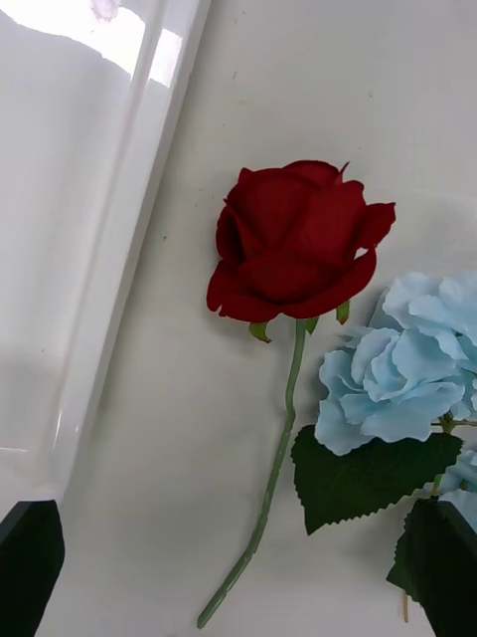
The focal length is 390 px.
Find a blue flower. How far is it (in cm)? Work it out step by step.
Position in the image: (385, 383)
Endpoints: (329, 395), (459, 372)
Apparent size = √((459 − 329)² + (395 − 372)²) = 132 px
Actual size ≈ 7.0 cm
Depth = focal length × actual size / apparent size = 390 × 7.0 / 132 = 20.7 cm
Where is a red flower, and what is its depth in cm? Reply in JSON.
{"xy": [298, 240], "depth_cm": 16.6}
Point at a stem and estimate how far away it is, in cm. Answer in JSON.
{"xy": [300, 330], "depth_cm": 24.3}
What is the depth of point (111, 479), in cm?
23.4
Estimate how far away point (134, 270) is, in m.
0.213
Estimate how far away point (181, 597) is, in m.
0.264
